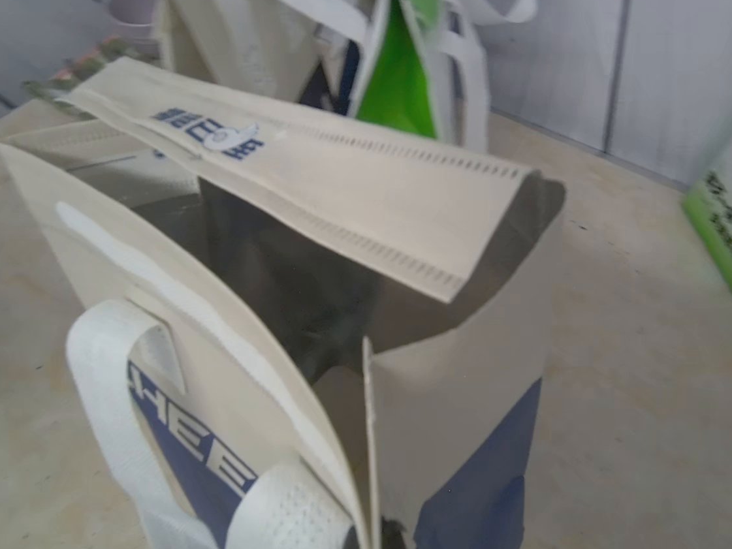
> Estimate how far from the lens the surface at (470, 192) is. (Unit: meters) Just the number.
0.101
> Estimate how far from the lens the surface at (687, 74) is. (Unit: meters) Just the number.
0.438
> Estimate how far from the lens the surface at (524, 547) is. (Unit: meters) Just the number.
0.322
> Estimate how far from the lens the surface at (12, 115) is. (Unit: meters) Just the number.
0.602
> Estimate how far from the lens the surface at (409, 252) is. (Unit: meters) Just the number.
0.093
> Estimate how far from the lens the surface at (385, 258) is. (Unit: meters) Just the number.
0.093
